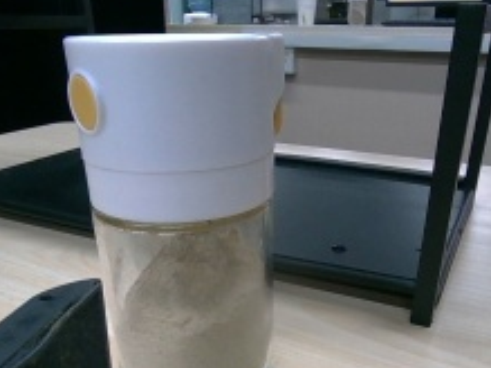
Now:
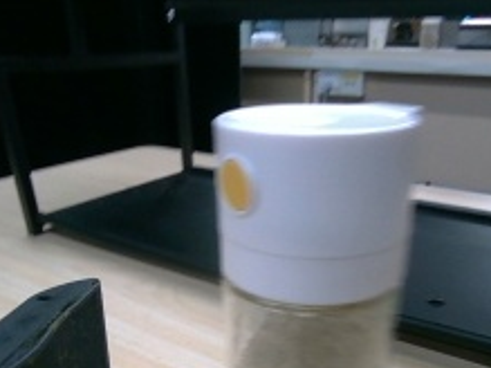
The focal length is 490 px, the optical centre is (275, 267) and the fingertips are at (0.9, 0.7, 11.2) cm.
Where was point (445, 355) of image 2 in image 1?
[346, 297]
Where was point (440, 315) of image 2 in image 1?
[341, 259]
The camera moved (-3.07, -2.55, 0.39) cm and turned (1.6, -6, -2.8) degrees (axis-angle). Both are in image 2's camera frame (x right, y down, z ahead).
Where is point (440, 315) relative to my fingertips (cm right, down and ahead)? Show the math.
Same point in image 1: (341, 259)
Lens distortion: small
Corrected for the turn = (341, 259) rotated by (-1.6, 6, 2.8) degrees = (394, 277)
Disparity in x = 394 − 440 = -46 px
Pixels from centre = 394 − 275 = 119 px
Depth = (focal length × move right − pixels from centre × move ahead) / disparity = (490 × (-3.07) − 119 × 0.39) / (-46) = (-1504.3 − 46.41) / (-46) = -1550.71 / (-46) = 33.7 cm
Right of the camera = (x − centre x) × depth / focal length = (440 − 275) × 33.7 / 490 = 11.3 cm
Down from the camera = (y − centre y) × depth / focal length = (315 − 267) × 33.7 / 490 = 3.3 cm
From the fingertips = (right, down, depth) − fingertips = (11.3, 3.3, 33.7) − (0.9, 0.7, 11.2) = (10.4, 2.6, 22.5) cm
Between the fingers? no
